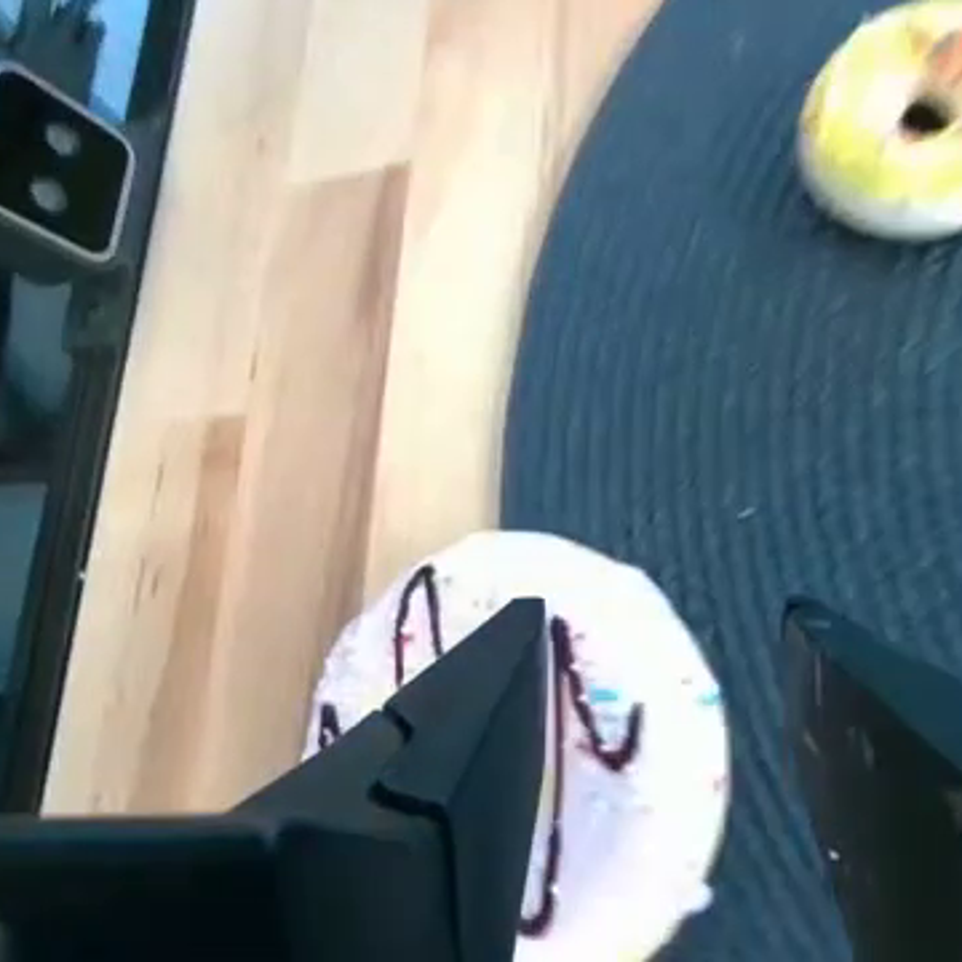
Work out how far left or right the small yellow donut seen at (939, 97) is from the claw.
Right by 54mm.

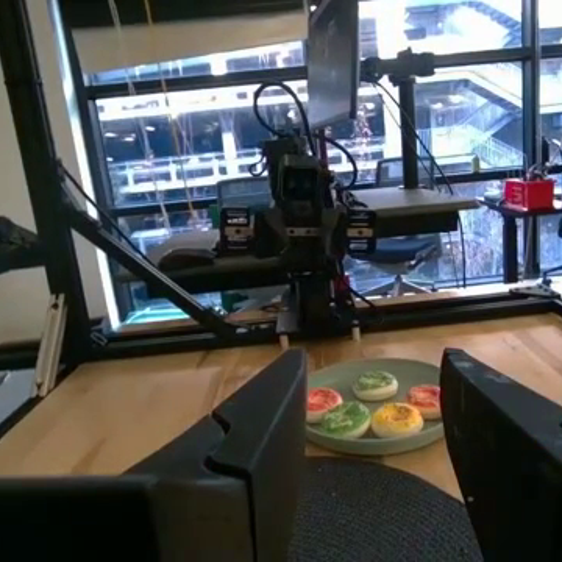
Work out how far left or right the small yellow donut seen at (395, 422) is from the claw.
Right by 48mm.

